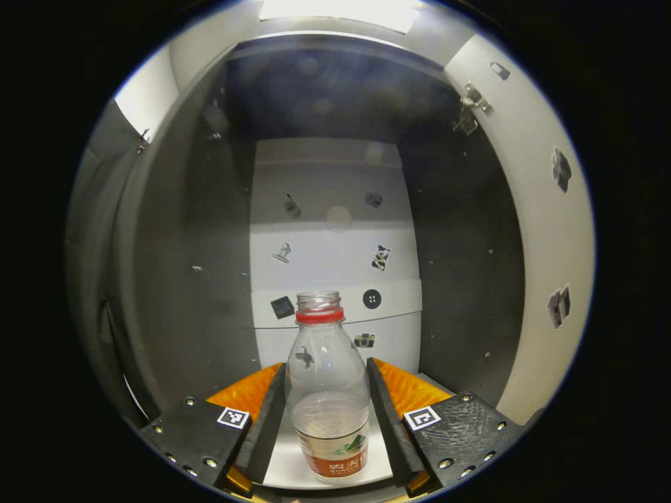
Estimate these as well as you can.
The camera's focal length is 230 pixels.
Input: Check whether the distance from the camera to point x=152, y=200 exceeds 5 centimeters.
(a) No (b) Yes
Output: (b) Yes
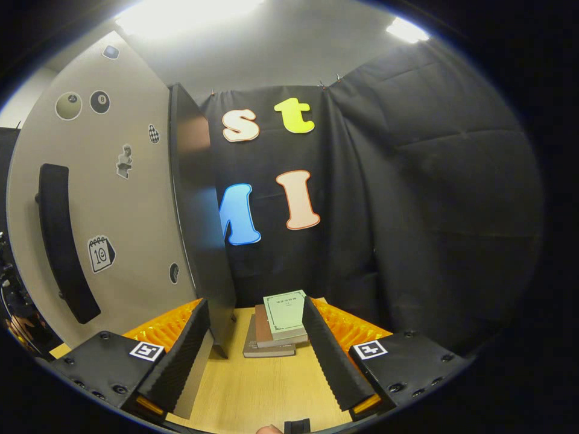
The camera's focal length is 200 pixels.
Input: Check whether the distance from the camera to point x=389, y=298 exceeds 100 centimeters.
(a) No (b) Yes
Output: (a) No
